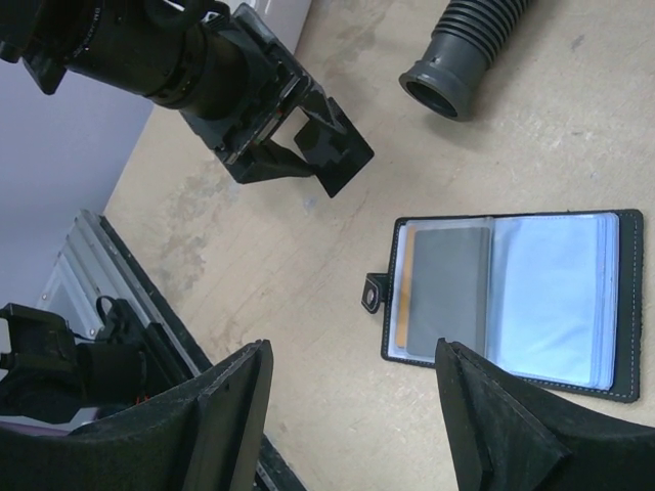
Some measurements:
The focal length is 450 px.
How far is the surface at (487, 52) to the surface at (515, 455)?
Answer:
Approx. 27.3 centimeters
distance from camera to the surface at (487, 52)?
Answer:
Approx. 28.3 centimeters
how far the surface at (582, 140) from the surface at (311, 407)
Answer:
Approx. 27.0 centimeters
Using depth, how far is the surface at (446, 174) from the surface at (477, 301)?
Answer:
Approx. 9.6 centimeters
